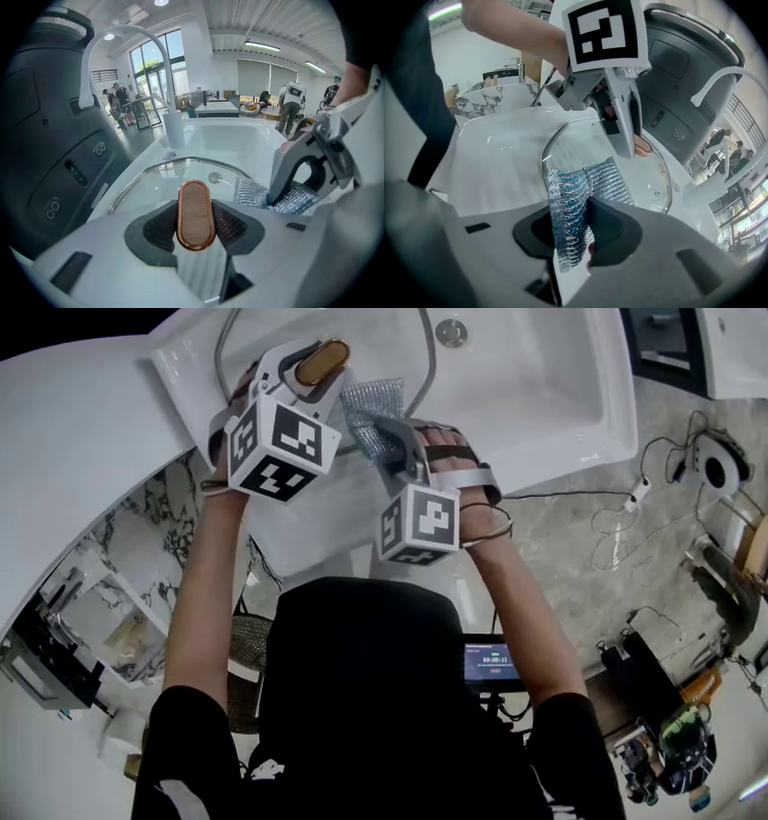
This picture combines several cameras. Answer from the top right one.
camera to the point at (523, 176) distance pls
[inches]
5.6
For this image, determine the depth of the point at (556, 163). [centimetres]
18.6
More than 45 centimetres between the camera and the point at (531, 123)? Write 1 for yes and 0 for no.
0
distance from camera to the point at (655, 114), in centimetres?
29.2
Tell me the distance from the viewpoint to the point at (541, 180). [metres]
0.147
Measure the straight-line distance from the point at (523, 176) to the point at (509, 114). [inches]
6.0
